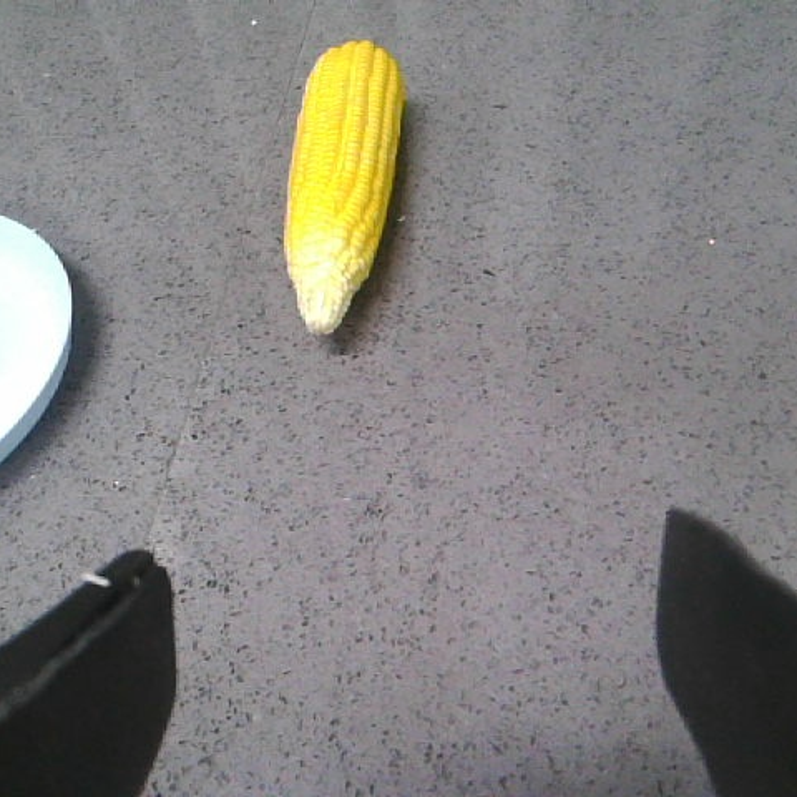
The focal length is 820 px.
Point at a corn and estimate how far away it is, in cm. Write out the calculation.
Location: (341, 173)
Endpoints: (290, 178), (390, 195)
Size in pixels = √((390 - 290)² + (195 - 178)²) = 101 px
Real size ≈ 4.6 cm
Depth = focal length · real size / size in pixels = 820 · 4.6 / 101 = 37.3 cm
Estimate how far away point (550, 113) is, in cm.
45.5
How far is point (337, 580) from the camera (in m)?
0.294
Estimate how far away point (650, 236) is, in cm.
39.1
